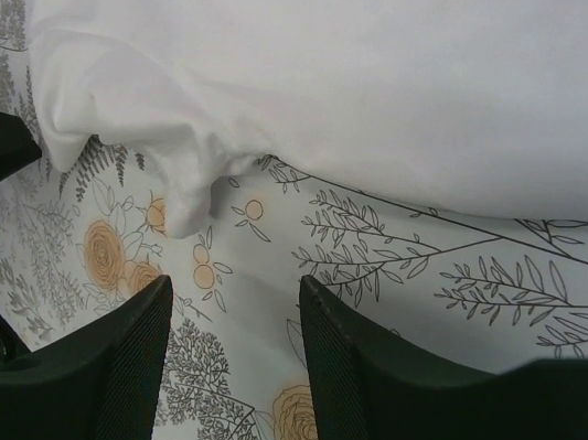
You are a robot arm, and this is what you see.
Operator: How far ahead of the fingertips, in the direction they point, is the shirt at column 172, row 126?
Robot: 4.6 cm
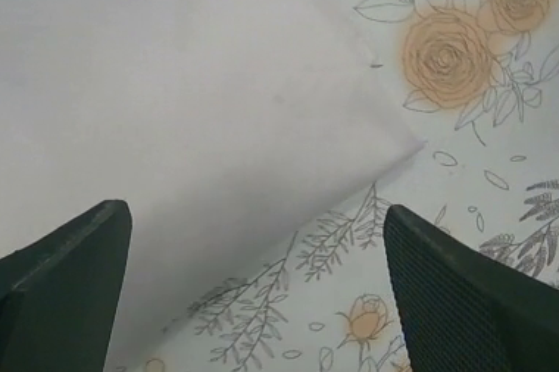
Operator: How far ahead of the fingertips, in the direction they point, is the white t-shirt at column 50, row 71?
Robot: 7.8 cm
